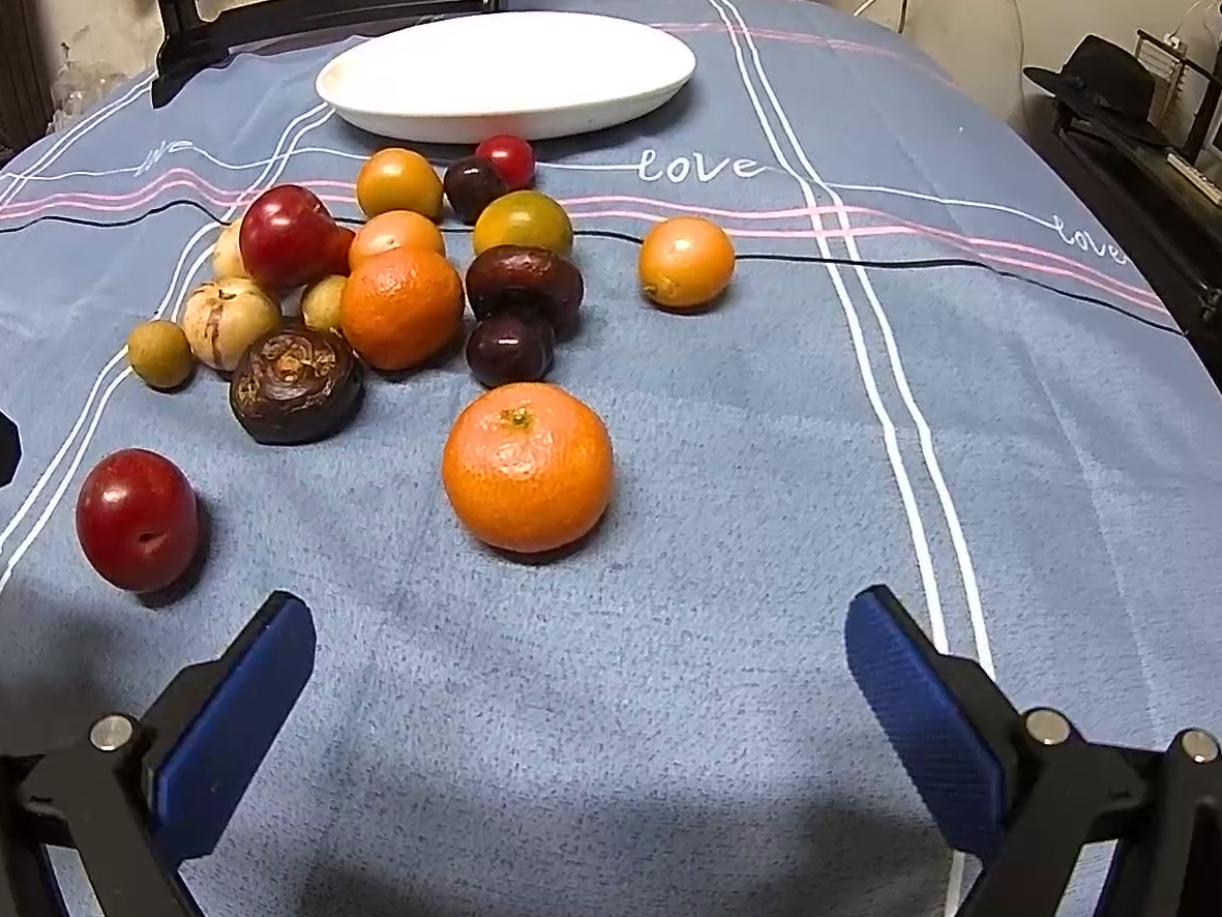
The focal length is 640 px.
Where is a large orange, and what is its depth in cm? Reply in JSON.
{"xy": [526, 453], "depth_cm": 15.4}
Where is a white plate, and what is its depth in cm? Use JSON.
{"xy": [537, 76], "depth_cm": 41.9}
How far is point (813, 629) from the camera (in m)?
0.153
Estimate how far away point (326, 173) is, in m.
0.324
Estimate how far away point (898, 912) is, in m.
0.099
